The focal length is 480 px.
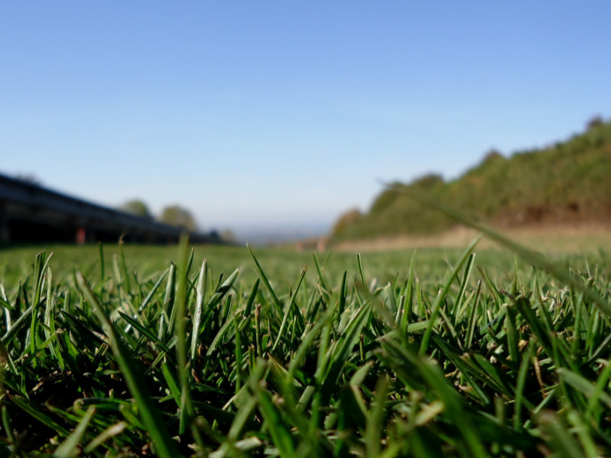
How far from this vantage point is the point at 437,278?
1.78m

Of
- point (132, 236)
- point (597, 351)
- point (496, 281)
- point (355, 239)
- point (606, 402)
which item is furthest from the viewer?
point (355, 239)

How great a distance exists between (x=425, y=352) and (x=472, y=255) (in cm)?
27

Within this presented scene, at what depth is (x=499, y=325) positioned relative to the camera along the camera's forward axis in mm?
798

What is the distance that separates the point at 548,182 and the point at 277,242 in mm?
31559

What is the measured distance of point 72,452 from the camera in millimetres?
471

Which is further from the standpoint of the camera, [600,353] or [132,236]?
[132,236]

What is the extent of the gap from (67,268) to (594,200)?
15.2 metres

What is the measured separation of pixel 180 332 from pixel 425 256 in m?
4.68

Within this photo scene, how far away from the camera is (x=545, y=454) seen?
0.47 m

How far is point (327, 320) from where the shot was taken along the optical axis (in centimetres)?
61

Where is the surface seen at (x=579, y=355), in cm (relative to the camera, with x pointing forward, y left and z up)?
(66, -36, -17)

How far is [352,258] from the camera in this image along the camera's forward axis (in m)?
6.92

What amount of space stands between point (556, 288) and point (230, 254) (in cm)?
1045

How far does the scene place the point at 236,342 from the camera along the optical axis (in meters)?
0.67

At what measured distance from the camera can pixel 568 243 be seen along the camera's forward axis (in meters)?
5.68

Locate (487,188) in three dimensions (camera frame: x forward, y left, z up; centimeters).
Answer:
(2321, -854, 192)

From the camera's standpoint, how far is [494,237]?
0.45 m

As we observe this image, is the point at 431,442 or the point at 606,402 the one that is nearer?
the point at 431,442

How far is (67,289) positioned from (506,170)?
2495 centimetres

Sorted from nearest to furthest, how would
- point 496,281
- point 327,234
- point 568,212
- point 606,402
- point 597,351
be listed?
1. point 606,402
2. point 597,351
3. point 496,281
4. point 568,212
5. point 327,234

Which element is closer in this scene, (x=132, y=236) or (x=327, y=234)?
(x=132, y=236)

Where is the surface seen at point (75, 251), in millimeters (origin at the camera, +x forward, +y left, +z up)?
(8929, 4396, -424)
